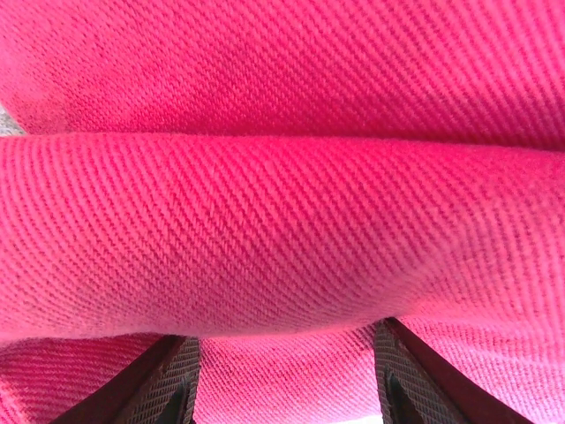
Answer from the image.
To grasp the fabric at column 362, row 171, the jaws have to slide right.
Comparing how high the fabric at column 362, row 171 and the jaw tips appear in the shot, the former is higher.
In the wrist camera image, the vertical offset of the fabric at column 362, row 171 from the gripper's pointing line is 2.0in up.
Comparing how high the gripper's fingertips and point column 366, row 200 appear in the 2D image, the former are lower.
